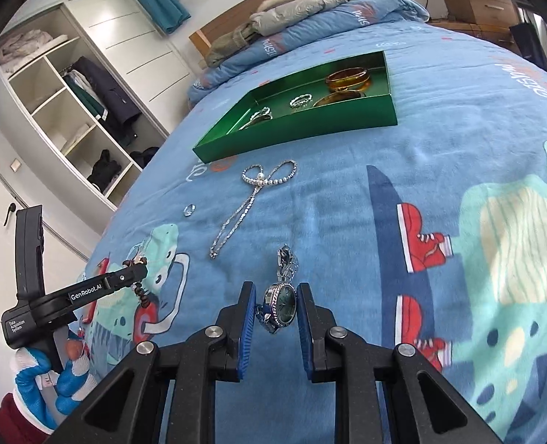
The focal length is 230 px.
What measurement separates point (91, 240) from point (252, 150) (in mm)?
1688

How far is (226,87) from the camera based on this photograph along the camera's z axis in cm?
100.9

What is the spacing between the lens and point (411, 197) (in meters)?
0.136

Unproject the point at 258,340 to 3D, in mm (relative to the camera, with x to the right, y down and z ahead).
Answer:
(-10, 78, 136)

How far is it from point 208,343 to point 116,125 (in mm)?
1628

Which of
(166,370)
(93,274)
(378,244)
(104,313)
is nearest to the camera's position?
(166,370)

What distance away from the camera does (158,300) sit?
22.6 centimetres

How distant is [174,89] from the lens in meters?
1.479

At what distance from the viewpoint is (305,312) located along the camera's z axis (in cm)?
8.9

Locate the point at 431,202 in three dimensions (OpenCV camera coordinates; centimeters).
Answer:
(10.6, -1.4, 12.5)

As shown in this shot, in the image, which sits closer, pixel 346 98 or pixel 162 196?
pixel 346 98

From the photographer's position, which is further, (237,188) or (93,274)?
(93,274)

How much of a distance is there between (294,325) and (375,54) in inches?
16.38

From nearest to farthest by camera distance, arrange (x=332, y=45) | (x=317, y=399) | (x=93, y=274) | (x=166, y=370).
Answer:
(x=166, y=370), (x=317, y=399), (x=93, y=274), (x=332, y=45)

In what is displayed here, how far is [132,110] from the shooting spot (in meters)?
1.193

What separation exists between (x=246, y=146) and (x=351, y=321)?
0.255 m

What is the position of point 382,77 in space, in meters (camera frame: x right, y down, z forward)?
(0.168, -0.227, 0.272)

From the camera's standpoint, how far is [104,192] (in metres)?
1.109

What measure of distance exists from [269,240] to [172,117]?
168.2cm

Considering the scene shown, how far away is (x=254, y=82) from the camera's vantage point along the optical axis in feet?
2.273

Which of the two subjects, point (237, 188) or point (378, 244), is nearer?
point (378, 244)

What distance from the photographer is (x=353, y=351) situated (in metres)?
0.062

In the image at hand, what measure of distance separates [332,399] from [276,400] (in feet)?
0.115
